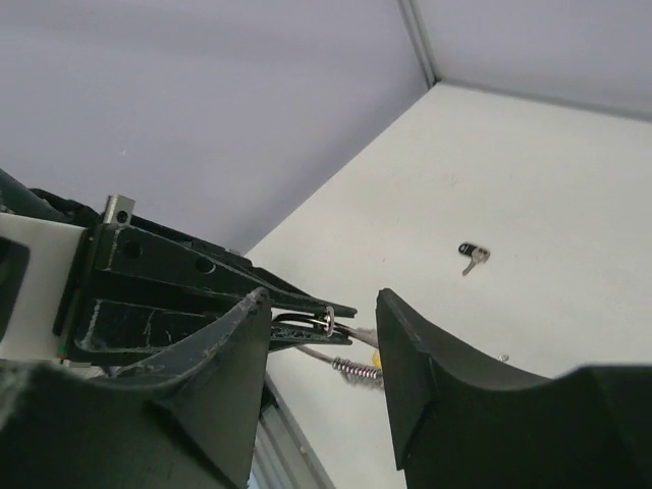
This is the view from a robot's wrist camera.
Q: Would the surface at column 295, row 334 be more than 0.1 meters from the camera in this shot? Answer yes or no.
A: yes
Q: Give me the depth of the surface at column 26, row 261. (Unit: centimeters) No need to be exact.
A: 16 centimeters
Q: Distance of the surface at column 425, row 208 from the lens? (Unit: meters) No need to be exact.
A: 0.72 meters
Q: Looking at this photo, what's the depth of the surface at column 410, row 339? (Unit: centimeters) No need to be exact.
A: 9 centimeters
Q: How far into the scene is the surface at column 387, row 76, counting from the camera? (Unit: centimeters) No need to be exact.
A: 93 centimeters
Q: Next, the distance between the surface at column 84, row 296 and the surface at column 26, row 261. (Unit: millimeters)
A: 27 millimeters
